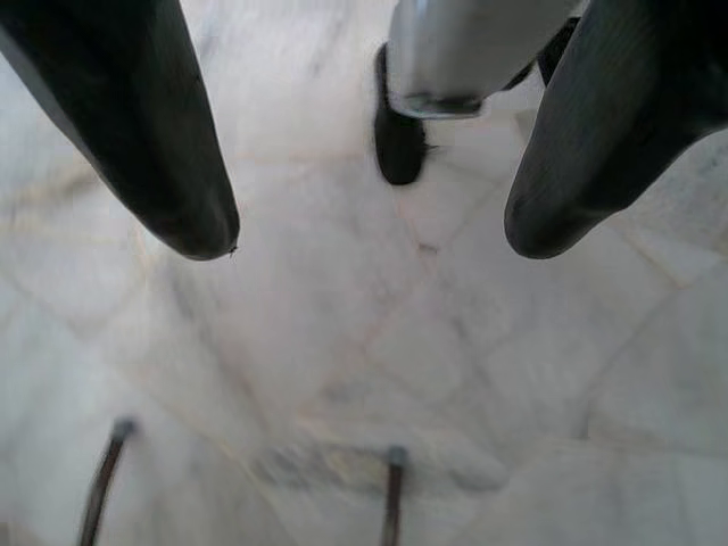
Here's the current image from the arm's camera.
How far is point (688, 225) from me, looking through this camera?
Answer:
About 0.660 m.
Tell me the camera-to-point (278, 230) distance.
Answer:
About 0.635 m.
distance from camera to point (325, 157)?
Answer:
About 0.624 m.
